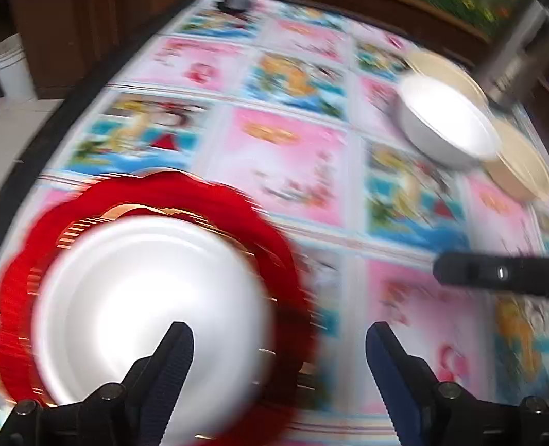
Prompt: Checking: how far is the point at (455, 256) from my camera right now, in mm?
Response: 137 mm

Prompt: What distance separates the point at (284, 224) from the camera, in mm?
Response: 260 mm

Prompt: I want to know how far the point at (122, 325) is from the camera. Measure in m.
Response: 0.170 m

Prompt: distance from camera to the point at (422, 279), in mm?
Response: 255 mm

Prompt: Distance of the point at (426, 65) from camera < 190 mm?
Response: No

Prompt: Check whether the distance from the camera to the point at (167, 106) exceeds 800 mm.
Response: No

